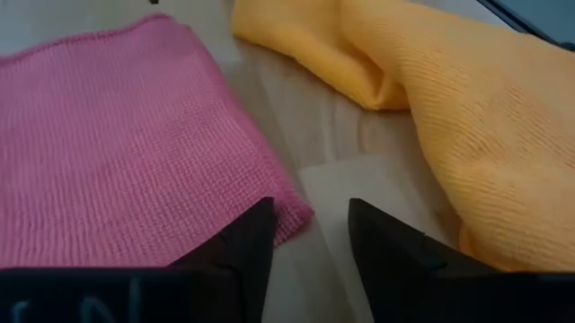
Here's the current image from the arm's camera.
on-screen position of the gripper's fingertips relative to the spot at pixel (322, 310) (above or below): Above.
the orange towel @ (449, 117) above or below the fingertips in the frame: Above.
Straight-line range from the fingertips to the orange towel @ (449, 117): 5.9 cm.
